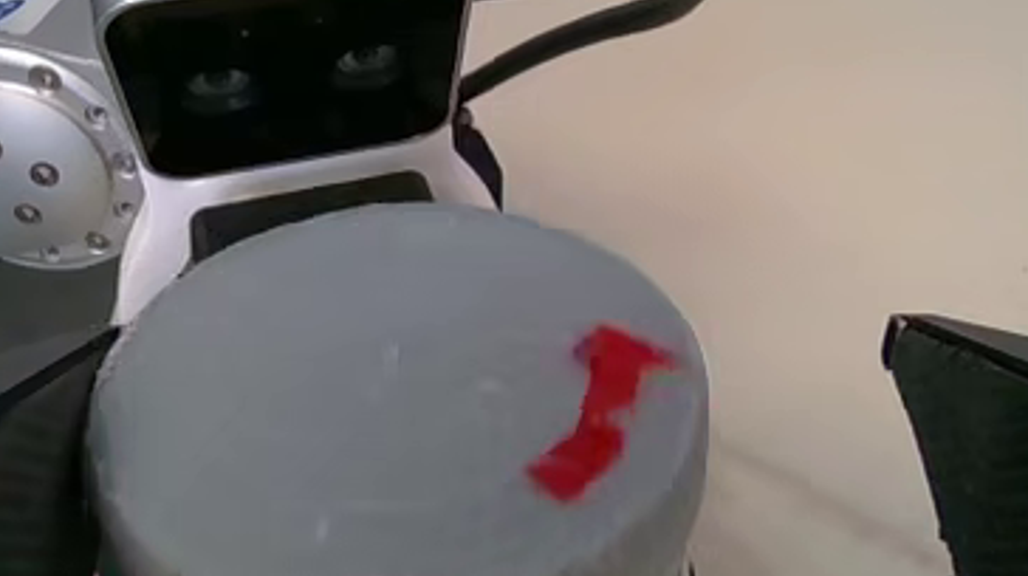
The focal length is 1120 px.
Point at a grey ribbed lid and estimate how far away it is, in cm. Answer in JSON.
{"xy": [326, 413], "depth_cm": 7.7}
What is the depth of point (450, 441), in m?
0.074
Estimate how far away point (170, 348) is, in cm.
8.5
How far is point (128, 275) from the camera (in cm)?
16.4
